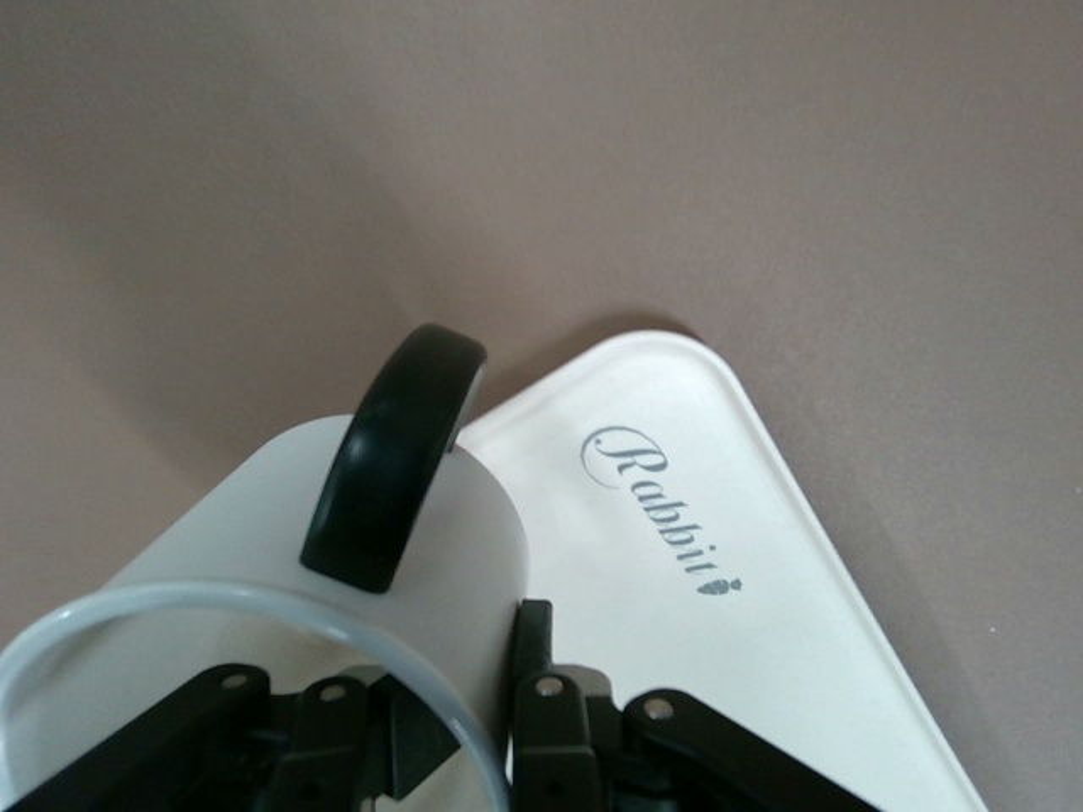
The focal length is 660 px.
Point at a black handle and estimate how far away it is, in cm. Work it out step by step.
Pixel: (412, 413)
Opposite edges: (337, 578), (446, 331)
Span in pixels = sqrt((446 - 337)^2 + (578 - 331)^2) = 270 px
Real span ≈ 4.8 cm
Depth = focal length * real span / span in pixels = 660 * 4.8 / 270 = 11.7 cm
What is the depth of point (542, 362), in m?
0.236
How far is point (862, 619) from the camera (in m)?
0.262
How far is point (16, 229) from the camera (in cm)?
22.5
